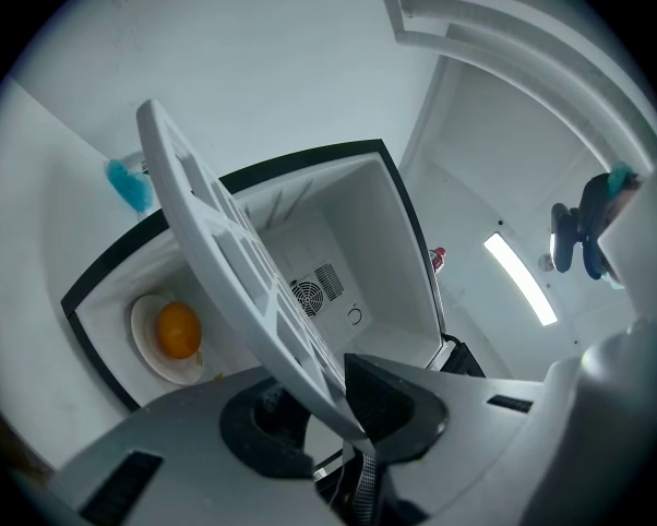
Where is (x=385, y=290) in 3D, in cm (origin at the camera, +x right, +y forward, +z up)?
(12.6, 34.8, -6.1)

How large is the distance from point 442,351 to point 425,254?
0.680ft

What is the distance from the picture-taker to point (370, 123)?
2.661 ft

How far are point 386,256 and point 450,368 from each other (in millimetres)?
244

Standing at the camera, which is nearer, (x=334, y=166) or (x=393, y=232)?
(x=334, y=166)

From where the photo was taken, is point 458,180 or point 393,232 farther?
point 458,180

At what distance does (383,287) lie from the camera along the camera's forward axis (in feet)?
1.142

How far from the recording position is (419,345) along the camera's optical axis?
29.9 cm

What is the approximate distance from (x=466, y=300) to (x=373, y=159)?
9.926 ft

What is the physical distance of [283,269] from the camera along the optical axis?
34.9cm

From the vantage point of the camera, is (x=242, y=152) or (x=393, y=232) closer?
(x=393, y=232)

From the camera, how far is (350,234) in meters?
0.348

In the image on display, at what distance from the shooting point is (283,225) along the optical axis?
0.345m

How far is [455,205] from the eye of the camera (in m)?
1.768

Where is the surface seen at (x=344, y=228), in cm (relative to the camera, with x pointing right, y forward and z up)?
(3.5, 35.5, 7.5)

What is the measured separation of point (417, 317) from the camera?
11.75 inches

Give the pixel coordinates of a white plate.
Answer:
[150,356]

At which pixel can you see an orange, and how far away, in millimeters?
[177,330], 161 millimeters

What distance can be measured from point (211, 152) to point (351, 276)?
64.3 centimetres
